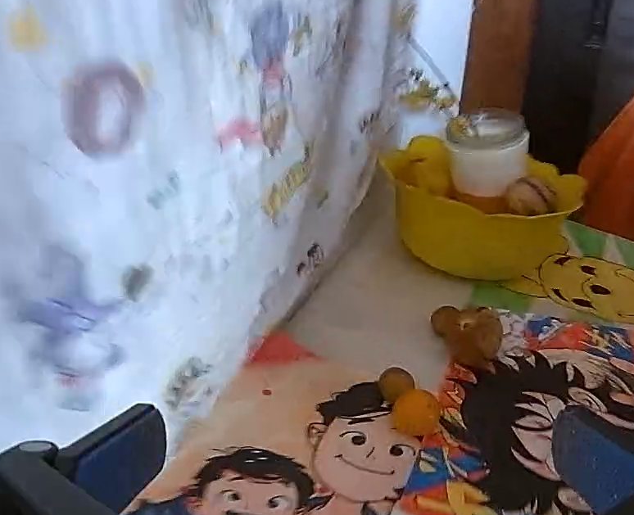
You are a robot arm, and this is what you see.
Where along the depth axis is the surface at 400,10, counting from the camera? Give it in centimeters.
Depth: 53.1 cm.

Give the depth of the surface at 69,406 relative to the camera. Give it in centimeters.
About 22.4 cm.

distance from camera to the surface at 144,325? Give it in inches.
That's 10.3 in.

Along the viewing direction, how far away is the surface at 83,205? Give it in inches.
Approximately 8.3 in.

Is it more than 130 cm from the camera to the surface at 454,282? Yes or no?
no

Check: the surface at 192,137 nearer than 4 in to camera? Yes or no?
no

